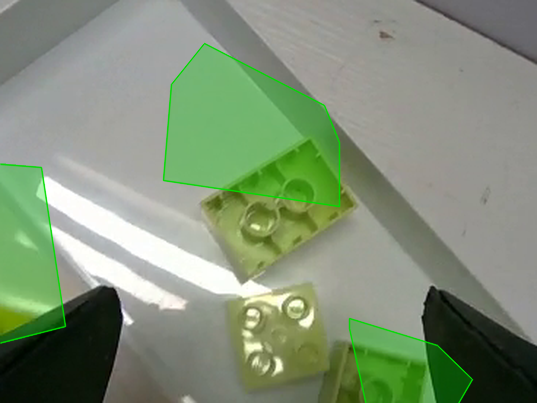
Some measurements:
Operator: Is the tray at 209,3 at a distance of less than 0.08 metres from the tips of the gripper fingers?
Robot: no
